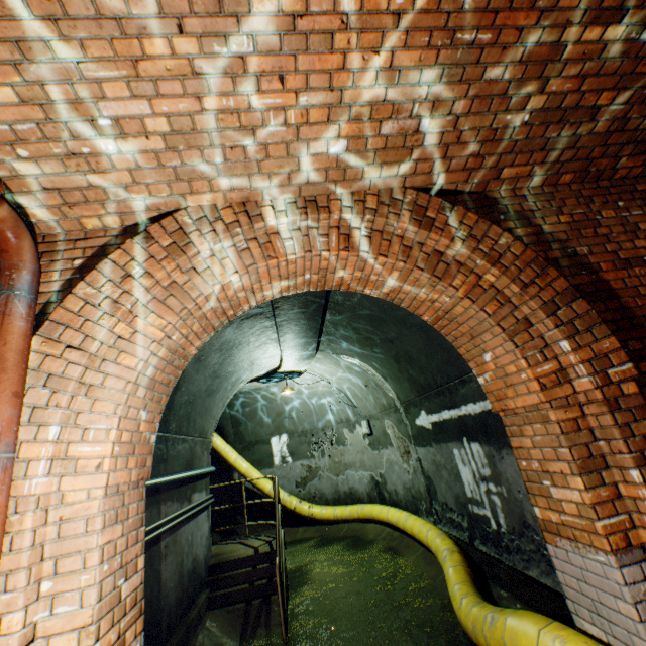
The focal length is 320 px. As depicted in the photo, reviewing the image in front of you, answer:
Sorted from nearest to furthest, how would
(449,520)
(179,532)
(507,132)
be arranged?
(507,132)
(179,532)
(449,520)

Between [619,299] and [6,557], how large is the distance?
15.4 feet

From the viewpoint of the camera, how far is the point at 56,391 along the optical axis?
2.10 m

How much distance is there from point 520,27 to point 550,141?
42.8 inches

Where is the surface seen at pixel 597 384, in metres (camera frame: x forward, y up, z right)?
(2.38, -0.45, 2.02)

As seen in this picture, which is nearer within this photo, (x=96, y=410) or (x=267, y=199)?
(x=96, y=410)

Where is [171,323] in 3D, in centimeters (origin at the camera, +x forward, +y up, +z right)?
(248, 0, -116)

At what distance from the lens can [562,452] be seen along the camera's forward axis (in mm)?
2396

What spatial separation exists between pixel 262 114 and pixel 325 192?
2.59 ft

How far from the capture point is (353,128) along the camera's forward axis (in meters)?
2.41

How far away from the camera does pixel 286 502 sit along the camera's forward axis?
33.3 ft

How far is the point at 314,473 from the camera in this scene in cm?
1084

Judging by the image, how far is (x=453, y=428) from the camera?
537 centimetres

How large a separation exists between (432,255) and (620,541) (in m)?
2.40

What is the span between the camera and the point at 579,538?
2352 millimetres

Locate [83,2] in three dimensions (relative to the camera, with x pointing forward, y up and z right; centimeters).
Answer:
(162, 161, -121)

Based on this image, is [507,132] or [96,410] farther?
[507,132]

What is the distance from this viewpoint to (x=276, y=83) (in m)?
2.08

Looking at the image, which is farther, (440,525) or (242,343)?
(440,525)

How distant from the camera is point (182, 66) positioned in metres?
1.92

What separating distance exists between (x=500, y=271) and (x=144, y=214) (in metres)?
2.98

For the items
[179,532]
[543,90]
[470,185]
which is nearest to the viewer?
[543,90]

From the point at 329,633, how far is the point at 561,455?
4854 millimetres
